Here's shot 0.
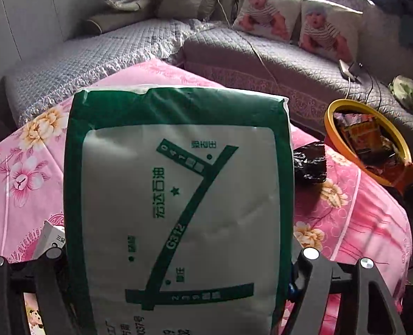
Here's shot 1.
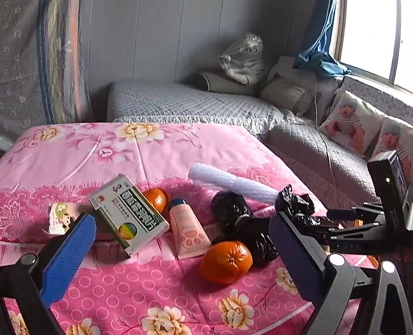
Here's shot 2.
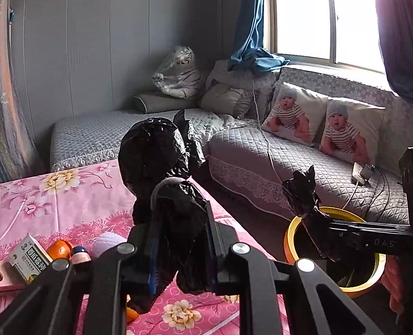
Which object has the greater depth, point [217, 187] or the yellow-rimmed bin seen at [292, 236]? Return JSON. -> {"answer": "point [217, 187]"}
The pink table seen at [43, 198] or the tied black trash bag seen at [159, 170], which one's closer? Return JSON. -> {"answer": "tied black trash bag"}
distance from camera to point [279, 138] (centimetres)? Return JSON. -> {"answer_cm": 132.2}
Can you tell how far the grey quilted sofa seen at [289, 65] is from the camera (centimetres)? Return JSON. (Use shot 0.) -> {"answer_cm": 82.4}
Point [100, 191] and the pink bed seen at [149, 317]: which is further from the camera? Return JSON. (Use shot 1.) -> {"answer": "point [100, 191]"}
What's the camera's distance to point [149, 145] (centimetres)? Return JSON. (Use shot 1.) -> {"answer_cm": 50.6}
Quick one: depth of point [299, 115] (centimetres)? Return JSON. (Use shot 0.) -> {"answer_cm": 90.5}
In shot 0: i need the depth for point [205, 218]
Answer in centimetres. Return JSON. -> {"answer_cm": 6.2}
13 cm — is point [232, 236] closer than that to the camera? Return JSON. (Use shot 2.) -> {"answer": true}
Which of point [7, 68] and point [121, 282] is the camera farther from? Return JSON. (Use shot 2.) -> {"answer": "point [7, 68]"}
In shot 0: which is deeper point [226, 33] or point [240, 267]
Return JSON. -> {"answer": "point [226, 33]"}
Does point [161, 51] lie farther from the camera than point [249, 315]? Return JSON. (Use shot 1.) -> {"answer": true}
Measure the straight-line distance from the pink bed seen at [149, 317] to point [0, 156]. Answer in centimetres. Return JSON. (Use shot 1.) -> {"answer_cm": 160.0}
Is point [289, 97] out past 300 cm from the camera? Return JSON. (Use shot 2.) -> {"answer": false}
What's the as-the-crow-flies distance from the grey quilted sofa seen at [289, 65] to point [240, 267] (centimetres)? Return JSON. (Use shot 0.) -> {"answer_cm": 96.7}
